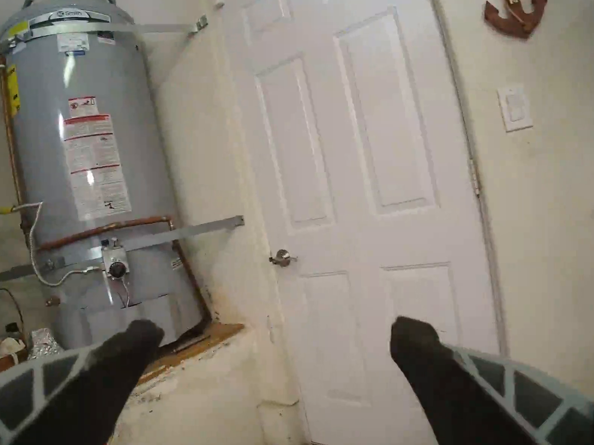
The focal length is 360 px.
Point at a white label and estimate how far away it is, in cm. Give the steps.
Pixel: (97, 183)
Endpoints: (69, 171), (119, 160)
Size in pixels = sqrt((119 - 69)^2 + (171 - 160)^2) = 51 px
Actual size ≈ 18.8 cm
Distance from the camera = focal length * actual size / size in pixels = 360 * 18.8 / 51 = 132.7 cm
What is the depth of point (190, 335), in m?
1.57
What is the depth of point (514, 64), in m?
0.86
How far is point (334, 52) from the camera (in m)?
1.20
